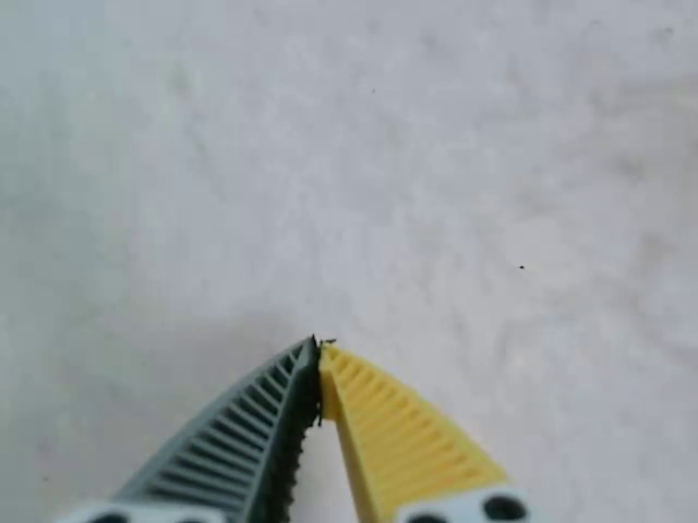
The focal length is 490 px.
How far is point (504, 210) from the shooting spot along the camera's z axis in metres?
0.150

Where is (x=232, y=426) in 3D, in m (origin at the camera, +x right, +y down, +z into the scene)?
(-0.023, 0.032, 0.096)

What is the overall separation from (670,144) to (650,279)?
0.043m

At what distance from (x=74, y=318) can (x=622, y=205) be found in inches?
6.67

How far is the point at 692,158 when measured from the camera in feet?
0.493

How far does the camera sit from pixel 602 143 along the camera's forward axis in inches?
6.02

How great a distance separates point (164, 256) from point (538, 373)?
4.60 inches

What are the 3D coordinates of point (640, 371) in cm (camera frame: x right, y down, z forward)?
(8.2, 3.0, 13.9)

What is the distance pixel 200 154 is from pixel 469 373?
108 millimetres

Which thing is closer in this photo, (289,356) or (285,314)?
(289,356)

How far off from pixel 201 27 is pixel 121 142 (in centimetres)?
4.8

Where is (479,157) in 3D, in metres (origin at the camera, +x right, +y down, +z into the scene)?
(0.041, -0.033, 0.154)

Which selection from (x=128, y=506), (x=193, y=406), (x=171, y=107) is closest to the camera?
(x=128, y=506)

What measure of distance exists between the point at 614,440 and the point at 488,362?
0.128 feet

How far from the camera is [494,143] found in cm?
15.5

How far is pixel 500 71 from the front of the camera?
0.525 feet

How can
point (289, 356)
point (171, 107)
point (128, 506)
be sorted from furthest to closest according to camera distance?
point (171, 107) → point (289, 356) → point (128, 506)

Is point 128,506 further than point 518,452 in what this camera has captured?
No

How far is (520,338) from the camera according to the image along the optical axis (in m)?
0.142

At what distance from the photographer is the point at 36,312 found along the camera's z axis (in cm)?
15.2

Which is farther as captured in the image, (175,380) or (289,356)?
(175,380)

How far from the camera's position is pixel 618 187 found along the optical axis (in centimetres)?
15.0

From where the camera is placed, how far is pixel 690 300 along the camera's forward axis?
0.142m
